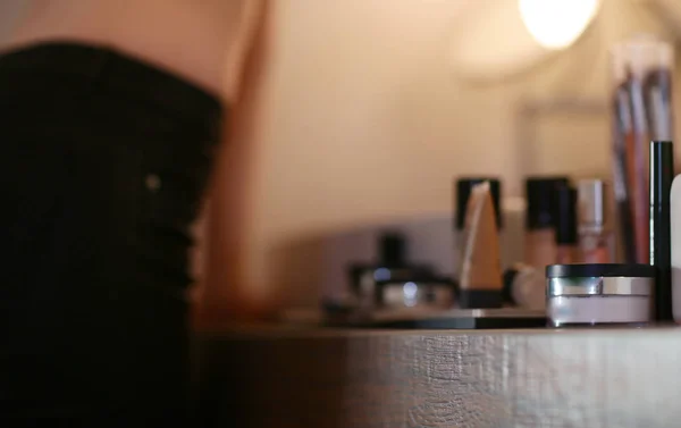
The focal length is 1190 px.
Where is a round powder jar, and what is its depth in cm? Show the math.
Location: (598, 294)
Edges: (546, 296), (652, 291)
Span in pixels = √((652 − 546)² + (296 − 291)²) = 106 px
Physical span ≈ 7.1 cm
Depth = focal length × physical span ÷ span in pixels = 1190 × 7.1 ÷ 106 = 79.7 cm
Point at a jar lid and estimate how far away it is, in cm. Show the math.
Location: (599, 286)
Edges: (546, 287), (652, 286)
Span in pixels = √((652 − 546)² + (287 − 286)²) = 106 px
Physical span ≈ 7.1 cm
Depth = focal length × physical span ÷ span in pixels = 1190 × 7.1 ÷ 106 = 79.7 cm
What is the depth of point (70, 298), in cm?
111.1
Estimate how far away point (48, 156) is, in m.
1.12
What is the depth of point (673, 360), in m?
0.64
